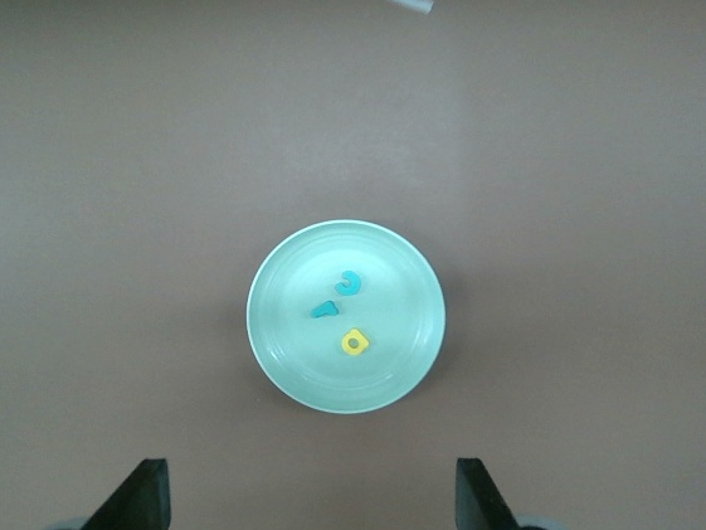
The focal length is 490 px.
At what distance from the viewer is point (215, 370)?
518 mm

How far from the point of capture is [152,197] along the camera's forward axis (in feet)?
1.641

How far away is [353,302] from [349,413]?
11.5 cm

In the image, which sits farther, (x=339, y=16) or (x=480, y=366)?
(x=480, y=366)

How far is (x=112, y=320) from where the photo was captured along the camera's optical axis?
20.20 inches

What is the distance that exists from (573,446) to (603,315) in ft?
0.485

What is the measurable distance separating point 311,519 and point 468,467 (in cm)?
46.4

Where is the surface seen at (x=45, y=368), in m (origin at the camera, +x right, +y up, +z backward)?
(-0.335, -0.112, -0.518)

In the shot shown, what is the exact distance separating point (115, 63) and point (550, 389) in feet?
1.842

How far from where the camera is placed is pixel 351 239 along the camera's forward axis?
493 millimetres

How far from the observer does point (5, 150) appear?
0.495 metres

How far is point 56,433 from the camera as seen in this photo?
52.5cm

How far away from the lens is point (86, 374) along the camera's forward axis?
519mm

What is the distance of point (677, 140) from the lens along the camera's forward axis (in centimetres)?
49.5

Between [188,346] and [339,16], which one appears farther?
[188,346]

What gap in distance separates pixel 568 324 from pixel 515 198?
144mm

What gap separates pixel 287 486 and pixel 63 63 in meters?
0.500

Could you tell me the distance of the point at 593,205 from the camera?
50.2 centimetres

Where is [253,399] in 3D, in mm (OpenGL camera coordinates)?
(-108, -146, -522)

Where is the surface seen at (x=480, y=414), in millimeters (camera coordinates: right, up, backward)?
(138, -162, -523)
